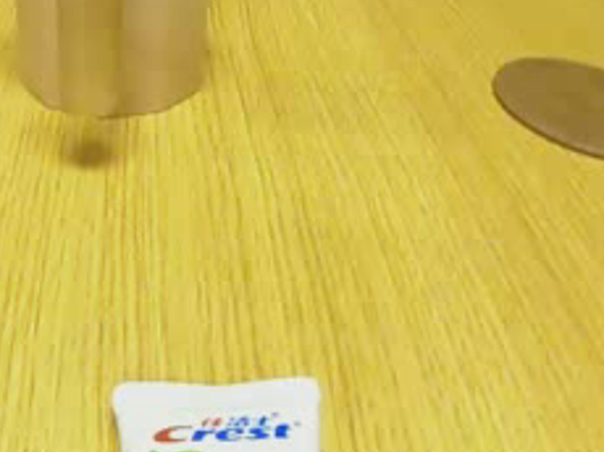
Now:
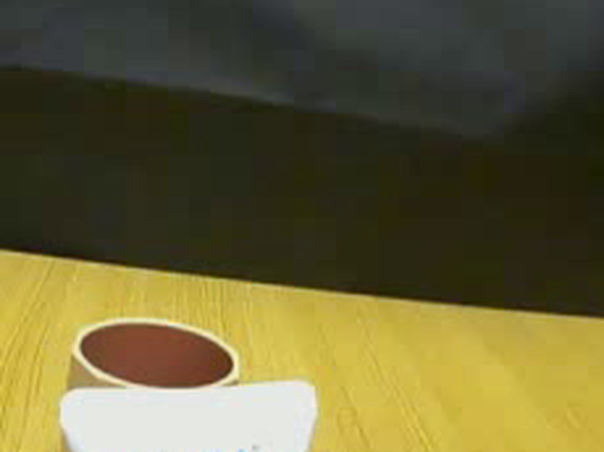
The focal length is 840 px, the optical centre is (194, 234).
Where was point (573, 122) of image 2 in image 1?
out of view
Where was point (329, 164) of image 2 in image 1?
out of view
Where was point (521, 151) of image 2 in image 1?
out of view
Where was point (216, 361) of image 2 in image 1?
out of view
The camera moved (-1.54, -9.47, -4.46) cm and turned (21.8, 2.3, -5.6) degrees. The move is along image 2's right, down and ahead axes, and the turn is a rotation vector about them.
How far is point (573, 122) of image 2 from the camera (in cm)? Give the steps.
In image 1: out of view, so can't triangulate
Depth by eye ~ 69.6 cm
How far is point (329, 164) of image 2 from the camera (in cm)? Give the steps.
In image 1: out of view, so can't triangulate
Depth by eye ~ 71.9 cm
